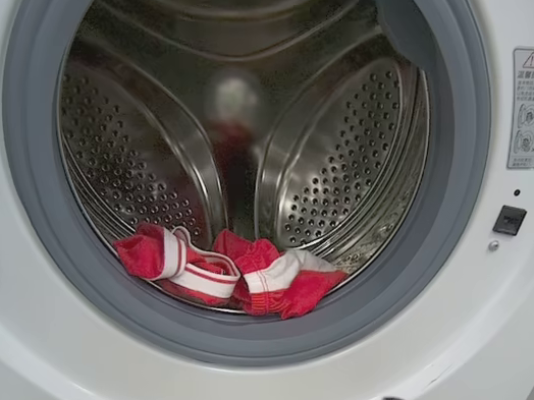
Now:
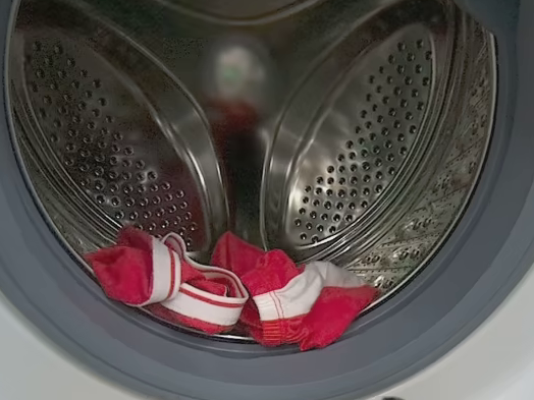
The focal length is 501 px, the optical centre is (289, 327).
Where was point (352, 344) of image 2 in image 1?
[322, 312]
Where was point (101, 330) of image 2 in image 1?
[124, 292]
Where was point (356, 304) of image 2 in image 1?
[327, 283]
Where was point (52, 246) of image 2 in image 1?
[88, 229]
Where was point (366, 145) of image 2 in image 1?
[345, 160]
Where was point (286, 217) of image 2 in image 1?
[277, 222]
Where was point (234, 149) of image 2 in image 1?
[232, 163]
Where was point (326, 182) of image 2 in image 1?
[312, 192]
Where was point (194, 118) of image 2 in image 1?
[197, 138]
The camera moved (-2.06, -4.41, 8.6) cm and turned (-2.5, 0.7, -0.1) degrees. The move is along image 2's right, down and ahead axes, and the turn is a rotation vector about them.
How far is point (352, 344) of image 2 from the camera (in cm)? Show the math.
In image 1: (322, 312)
Lens distortion: small
With the camera's turn undone = (322, 312) rotated by (2.5, -0.7, 0.1) degrees = (316, 290)
Shift in y = 290 - 344 = -54 px
Pixels from centre = 290 - 327 = -37 px
Depth = (focal length * move down - pixels from centre * move ahead) / shift = (501 * (-4.41) - (-37) * 8.6) / (-54) = (-2209.41 - (-318.2)) / (-54) = -1891.21 / (-54) = 35.0 cm
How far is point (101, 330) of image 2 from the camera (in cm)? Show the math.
In image 1: (124, 292)
Lens distortion: small
With the camera's turn undone = (124, 292) rotated by (2.5, -0.7, 0.1) degrees = (117, 269)
Shift in y = 269 - 330 = -61 px
Pixels from centre = 269 - 327 = -58 px
Depth = (focal length * move down - pixels from centre * move ahead) / shift = (501 * (-4.41) - (-58) * 8.6) / (-61) = (-2209.41 - (-498.8)) / (-61) = -1710.61 / (-61) = 28.0 cm
